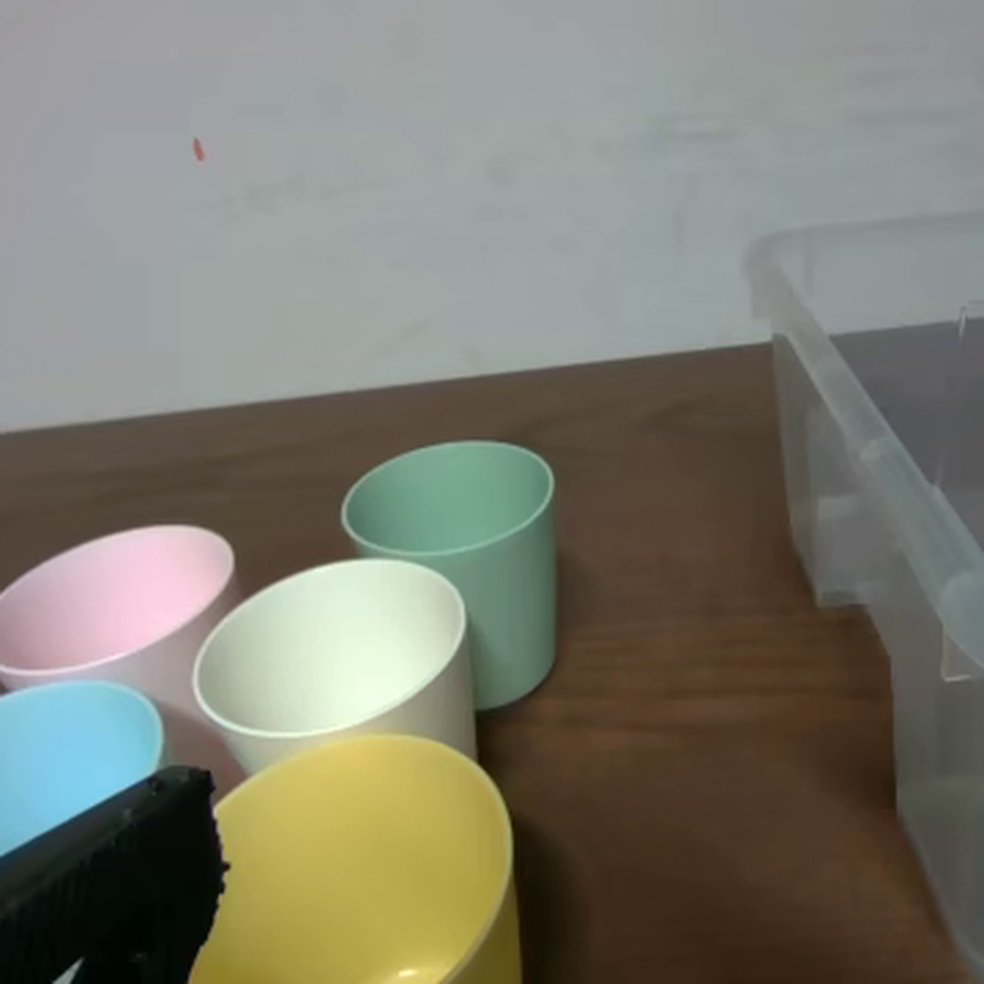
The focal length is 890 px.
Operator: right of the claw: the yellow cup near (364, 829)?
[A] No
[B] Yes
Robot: A
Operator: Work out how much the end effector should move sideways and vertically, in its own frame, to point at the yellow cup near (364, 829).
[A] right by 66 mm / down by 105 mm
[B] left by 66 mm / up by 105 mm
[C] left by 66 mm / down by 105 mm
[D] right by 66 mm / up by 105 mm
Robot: C
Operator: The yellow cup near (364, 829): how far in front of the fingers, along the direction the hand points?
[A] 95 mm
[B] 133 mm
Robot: A
